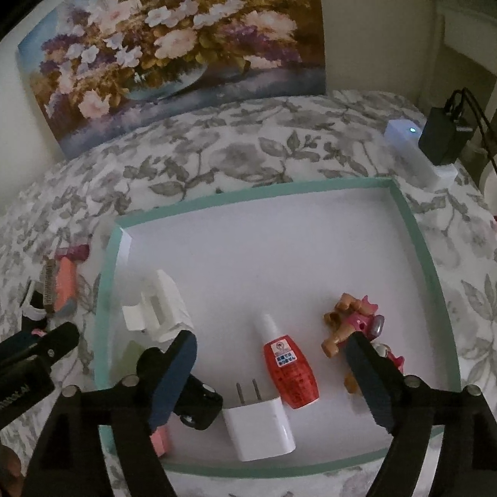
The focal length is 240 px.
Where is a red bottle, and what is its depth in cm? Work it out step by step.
Pixel: (290, 364)
Edges: (267, 368), (301, 351)
Apparent span = √((301 - 267)² + (368 - 351)²) = 38 px
Actual span ≈ 2.6 cm
Distance from the camera = focal length × actual span / apparent span = 240 × 2.6 / 38 = 16.4 cm
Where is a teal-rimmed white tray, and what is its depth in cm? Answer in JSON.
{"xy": [265, 189], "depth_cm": 20.7}
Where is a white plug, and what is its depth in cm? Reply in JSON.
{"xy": [259, 424], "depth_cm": 13.0}
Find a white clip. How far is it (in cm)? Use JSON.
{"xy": [160, 306], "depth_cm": 16.8}
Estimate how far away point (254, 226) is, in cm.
22.1
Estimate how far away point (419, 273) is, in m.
0.181
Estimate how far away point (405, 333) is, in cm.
16.8
